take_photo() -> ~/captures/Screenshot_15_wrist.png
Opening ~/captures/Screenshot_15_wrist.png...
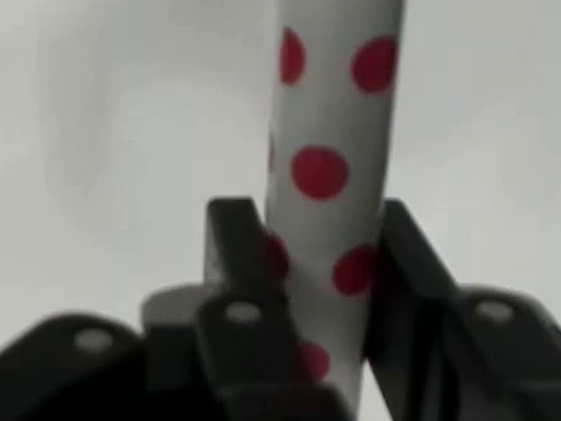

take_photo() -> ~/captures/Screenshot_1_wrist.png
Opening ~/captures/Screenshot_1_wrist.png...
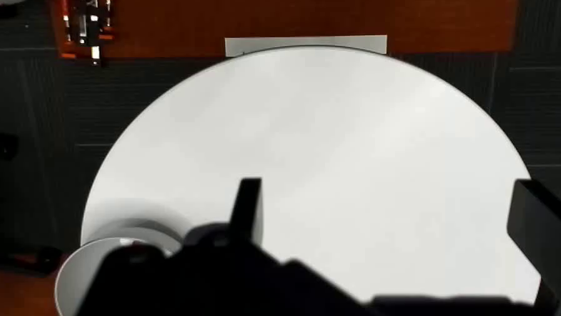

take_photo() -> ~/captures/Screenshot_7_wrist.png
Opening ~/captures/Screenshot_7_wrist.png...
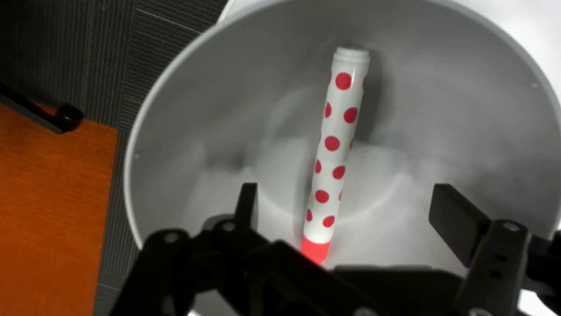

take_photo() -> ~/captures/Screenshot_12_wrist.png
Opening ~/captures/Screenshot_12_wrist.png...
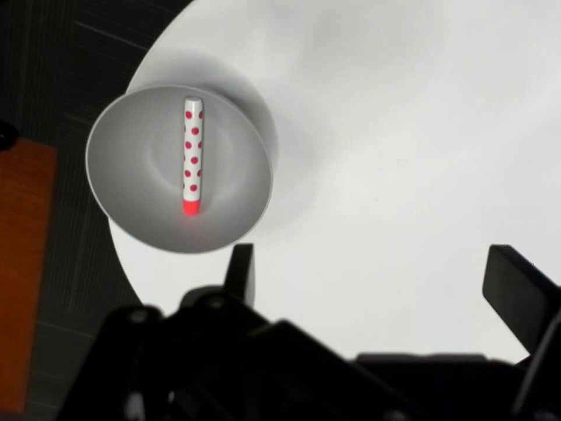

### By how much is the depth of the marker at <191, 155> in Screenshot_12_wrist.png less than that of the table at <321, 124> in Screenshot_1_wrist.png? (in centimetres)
11.3

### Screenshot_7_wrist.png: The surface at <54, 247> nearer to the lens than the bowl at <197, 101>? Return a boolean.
False

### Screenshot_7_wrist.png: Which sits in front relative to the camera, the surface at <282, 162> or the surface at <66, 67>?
surface at <282, 162>

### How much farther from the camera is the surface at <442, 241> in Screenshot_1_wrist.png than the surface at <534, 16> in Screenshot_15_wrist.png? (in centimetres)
29.9

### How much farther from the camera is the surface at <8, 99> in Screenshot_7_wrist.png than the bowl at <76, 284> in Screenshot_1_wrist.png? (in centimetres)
24.8

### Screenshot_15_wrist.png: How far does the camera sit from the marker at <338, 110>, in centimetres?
14.2

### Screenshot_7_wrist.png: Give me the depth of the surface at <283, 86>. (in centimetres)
16.3

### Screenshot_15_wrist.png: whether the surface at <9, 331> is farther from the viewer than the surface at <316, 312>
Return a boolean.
True

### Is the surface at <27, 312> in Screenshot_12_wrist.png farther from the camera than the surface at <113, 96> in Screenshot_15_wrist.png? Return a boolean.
True

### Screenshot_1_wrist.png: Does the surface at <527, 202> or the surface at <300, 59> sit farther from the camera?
surface at <300, 59>

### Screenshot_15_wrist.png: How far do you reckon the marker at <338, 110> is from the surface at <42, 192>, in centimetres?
17.8

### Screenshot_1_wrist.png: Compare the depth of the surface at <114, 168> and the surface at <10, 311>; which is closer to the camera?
surface at <114, 168>

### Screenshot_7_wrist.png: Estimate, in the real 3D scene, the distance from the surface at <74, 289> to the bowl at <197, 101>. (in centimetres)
149.0

